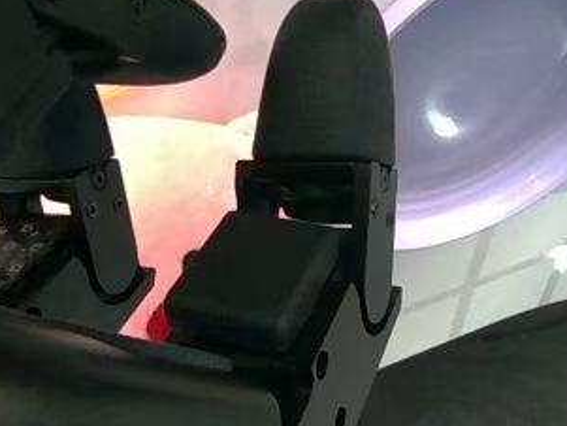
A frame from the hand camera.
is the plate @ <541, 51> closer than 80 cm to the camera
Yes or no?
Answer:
yes
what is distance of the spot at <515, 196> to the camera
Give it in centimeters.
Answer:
Roughly 40.6 cm.
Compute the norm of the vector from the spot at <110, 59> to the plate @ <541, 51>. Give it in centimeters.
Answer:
Close to 30.5 cm.
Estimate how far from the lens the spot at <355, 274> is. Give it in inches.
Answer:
Around 5.0 in.
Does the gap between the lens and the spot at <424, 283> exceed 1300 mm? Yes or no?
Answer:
no
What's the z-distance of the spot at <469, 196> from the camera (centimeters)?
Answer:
It's 40.7 cm away.
